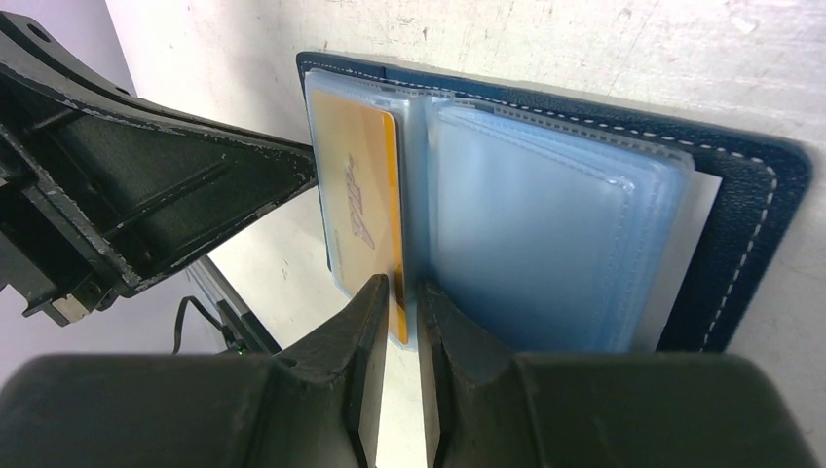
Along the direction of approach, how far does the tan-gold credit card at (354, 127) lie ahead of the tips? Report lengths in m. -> 0.030 metres.
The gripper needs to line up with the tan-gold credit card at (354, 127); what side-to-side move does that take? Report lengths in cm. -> Left by 1.5 centimetres.
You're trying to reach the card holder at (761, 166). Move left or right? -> Right.
